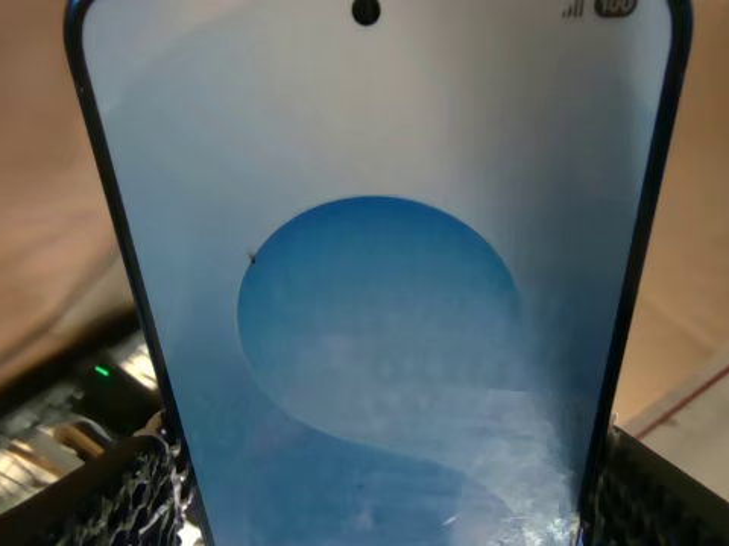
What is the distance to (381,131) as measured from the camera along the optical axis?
0.226 feet

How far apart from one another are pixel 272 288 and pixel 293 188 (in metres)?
0.017

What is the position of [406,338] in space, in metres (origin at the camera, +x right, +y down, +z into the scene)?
(0.007, 0.011, 0.081)

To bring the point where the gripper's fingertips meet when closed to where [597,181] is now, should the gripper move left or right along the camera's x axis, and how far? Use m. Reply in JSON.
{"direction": "right", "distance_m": 0.029}

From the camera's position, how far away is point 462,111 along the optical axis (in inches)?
2.62

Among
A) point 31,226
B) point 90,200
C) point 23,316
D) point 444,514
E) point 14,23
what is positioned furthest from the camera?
point 23,316

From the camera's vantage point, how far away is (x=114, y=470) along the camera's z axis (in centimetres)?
7.2

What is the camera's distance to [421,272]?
0.252 ft

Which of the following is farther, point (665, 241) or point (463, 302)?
point (665, 241)

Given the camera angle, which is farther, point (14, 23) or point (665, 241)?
point (665, 241)

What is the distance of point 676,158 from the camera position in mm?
777

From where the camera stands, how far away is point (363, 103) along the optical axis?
6.8 centimetres

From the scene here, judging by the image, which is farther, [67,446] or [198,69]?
[67,446]

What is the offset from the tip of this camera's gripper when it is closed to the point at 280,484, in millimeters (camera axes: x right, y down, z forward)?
(-21, 6, 0)

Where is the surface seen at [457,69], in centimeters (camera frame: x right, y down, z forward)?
(1.2, -2.7, 6.4)

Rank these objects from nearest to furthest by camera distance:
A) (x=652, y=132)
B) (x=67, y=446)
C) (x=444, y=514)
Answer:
(x=652, y=132) → (x=444, y=514) → (x=67, y=446)

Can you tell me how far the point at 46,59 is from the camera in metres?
0.243

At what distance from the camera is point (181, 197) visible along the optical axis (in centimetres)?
7.6

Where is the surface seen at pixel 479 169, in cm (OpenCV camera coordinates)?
(1.6, -1.5, 7.0)

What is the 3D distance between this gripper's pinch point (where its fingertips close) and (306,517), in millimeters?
21

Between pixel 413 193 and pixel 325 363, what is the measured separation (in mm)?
33

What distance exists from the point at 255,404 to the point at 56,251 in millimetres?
345

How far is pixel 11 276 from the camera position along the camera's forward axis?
1.111 feet

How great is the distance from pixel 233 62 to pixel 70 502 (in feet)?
0.199

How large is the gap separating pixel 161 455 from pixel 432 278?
5.4cm

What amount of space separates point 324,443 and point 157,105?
62mm

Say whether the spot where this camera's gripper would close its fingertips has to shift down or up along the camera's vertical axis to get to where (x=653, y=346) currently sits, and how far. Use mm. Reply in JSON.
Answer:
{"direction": "down", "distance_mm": 102}
